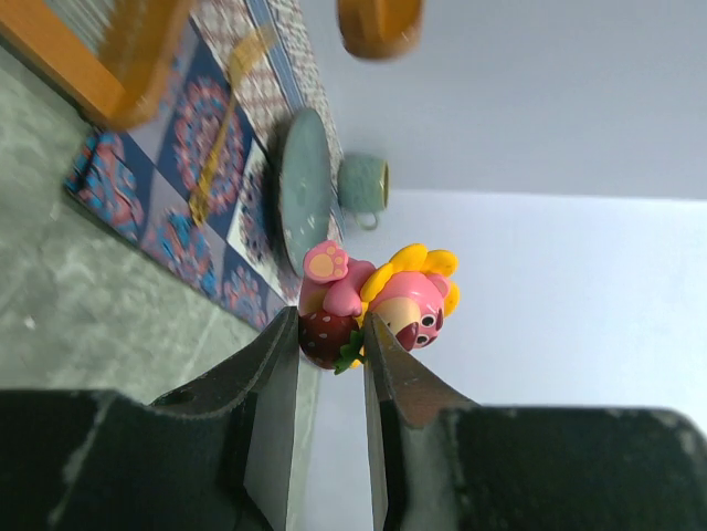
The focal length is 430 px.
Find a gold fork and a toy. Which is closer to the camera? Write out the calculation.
Gold fork: pixel (254, 47), depth ≈ 41.9 cm
Toy: pixel (411, 292), depth ≈ 14.8 cm
Compare the depths: 14.8 < 41.9
Closer to the camera: toy
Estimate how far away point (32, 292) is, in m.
0.205
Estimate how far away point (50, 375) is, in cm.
21.7
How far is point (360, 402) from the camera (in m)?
0.773
